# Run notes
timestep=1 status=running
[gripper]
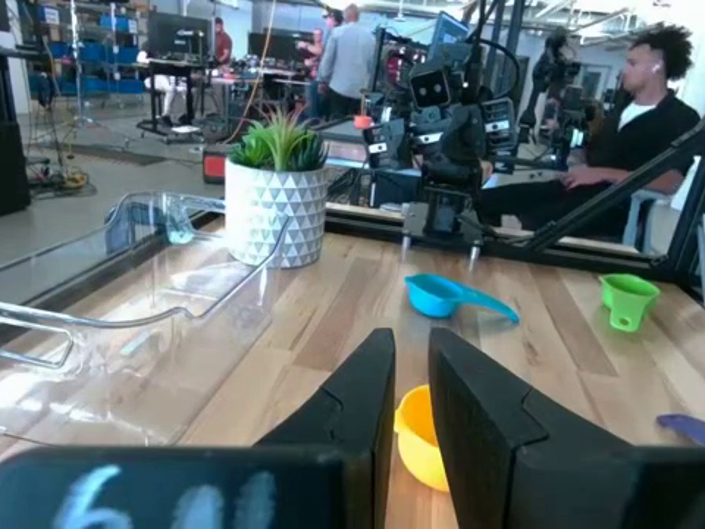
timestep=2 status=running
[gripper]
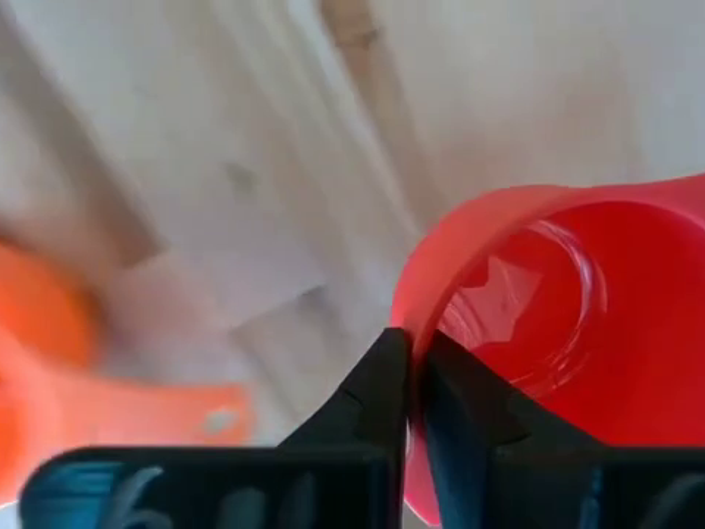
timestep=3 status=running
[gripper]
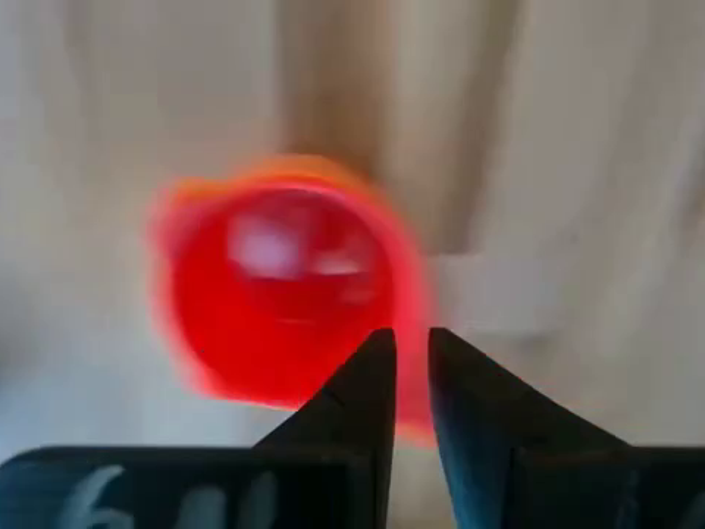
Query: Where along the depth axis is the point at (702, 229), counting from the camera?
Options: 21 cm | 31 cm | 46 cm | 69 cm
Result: 21 cm
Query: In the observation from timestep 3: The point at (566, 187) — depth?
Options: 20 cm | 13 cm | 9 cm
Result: 20 cm
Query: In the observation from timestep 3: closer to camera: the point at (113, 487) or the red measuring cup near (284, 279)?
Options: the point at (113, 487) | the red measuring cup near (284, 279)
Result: the point at (113, 487)
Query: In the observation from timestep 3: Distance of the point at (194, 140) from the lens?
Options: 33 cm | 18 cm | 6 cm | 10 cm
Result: 18 cm
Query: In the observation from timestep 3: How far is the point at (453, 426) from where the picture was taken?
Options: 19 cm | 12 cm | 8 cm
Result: 8 cm
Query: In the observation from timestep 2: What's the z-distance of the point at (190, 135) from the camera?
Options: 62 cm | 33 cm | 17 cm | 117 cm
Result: 17 cm
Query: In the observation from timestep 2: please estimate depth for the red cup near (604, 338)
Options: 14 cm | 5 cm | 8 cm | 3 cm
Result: 14 cm
